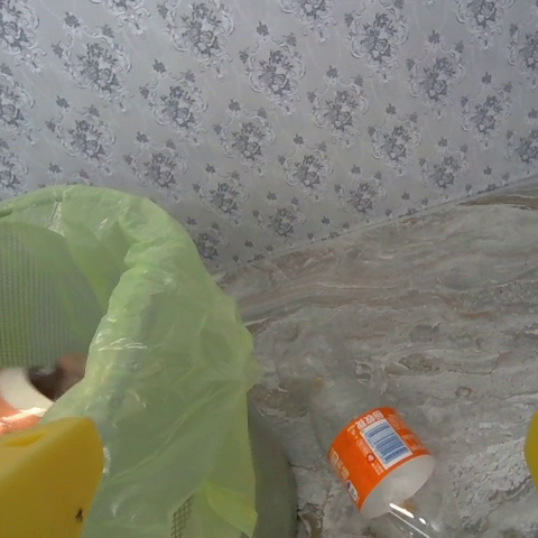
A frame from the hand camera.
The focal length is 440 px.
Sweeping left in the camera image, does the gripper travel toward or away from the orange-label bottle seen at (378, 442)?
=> away from
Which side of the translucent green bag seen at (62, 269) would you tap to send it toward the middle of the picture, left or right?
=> left
